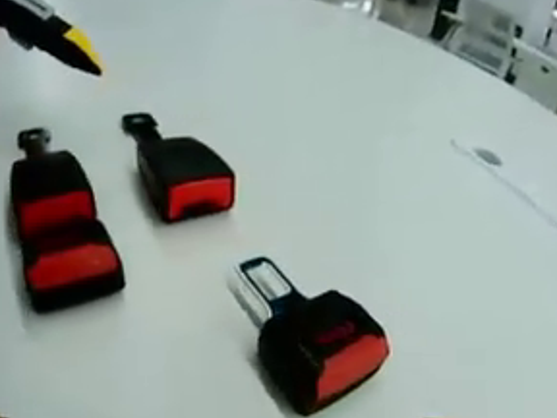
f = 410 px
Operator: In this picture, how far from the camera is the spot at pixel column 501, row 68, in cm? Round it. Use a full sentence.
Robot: The spot at pixel column 501, row 68 lies at roughly 276 centimeters from the camera.
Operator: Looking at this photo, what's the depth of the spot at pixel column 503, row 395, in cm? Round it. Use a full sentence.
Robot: From the lens, the spot at pixel column 503, row 395 is about 20 centimeters away.
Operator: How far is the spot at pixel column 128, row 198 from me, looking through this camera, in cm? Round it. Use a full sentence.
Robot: The camera sees the spot at pixel column 128, row 198 at a depth of 27 centimeters.
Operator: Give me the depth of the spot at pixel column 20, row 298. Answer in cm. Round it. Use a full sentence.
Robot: Measured from the camera, the spot at pixel column 20, row 298 is 19 centimeters away.
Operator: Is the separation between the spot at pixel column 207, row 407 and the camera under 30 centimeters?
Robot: Yes.
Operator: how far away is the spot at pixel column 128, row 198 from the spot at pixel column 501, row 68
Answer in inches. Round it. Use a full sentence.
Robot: The estimated distance from the spot at pixel column 128, row 198 to the spot at pixel column 501, row 68 is 131 inches.
